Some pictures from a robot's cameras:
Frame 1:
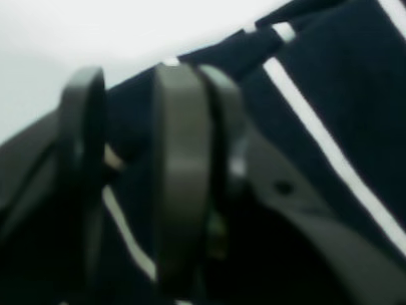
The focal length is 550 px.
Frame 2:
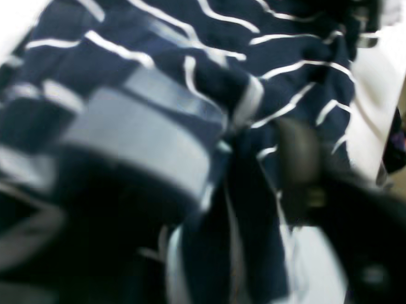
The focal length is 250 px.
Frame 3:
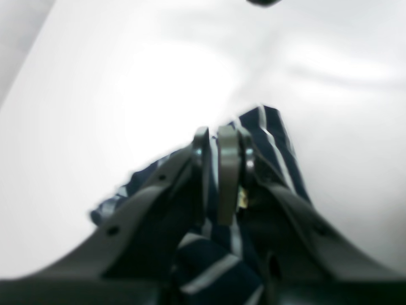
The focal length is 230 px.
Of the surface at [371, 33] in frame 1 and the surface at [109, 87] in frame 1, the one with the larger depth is the surface at [109, 87] in frame 1.
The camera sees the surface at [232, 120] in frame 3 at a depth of 9.1 inches.
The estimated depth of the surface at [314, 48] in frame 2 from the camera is 7.4 inches.
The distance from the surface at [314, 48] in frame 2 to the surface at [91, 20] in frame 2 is 6.2 inches.
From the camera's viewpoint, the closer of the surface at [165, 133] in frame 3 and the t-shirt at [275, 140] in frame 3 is the t-shirt at [275, 140] in frame 3.
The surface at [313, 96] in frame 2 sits 7.1 inches from the camera.
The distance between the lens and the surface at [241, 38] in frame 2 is 6.9 inches.
